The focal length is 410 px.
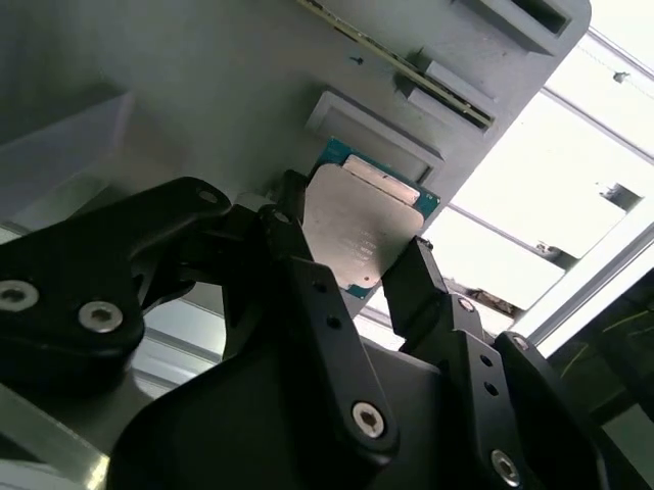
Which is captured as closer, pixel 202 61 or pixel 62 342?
pixel 62 342

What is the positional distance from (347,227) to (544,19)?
0.094m

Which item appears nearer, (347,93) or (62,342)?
(62,342)

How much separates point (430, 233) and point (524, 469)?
0.142 meters

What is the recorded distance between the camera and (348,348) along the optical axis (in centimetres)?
7.6

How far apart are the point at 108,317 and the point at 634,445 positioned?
1.853 metres

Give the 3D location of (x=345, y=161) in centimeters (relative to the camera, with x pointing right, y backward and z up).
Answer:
(0.7, -13.6, 2.7)

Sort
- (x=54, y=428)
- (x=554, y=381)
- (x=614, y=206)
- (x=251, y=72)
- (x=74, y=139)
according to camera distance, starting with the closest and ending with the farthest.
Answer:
1. (x=54, y=428)
2. (x=554, y=381)
3. (x=74, y=139)
4. (x=251, y=72)
5. (x=614, y=206)

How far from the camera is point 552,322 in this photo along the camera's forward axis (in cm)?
23.0

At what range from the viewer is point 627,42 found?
0.518 feet

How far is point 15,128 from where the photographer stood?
0.114m

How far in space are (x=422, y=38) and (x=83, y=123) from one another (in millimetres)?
128

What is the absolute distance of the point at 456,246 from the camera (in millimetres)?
207

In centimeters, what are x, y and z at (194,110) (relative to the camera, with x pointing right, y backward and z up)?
(-5.5, -16.9, 5.5)

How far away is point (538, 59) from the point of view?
15.4cm

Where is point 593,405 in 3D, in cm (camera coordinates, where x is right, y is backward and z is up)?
(98.3, -146.9, -60.2)

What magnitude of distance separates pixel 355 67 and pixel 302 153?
4.1cm

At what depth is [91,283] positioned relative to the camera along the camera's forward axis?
0.068 metres

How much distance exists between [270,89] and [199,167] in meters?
0.048

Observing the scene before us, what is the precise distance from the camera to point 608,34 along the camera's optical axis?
0.157m

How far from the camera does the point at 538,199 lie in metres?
0.193

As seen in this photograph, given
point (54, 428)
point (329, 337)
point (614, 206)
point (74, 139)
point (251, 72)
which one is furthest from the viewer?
point (614, 206)

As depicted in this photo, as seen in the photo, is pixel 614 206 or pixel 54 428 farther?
pixel 614 206
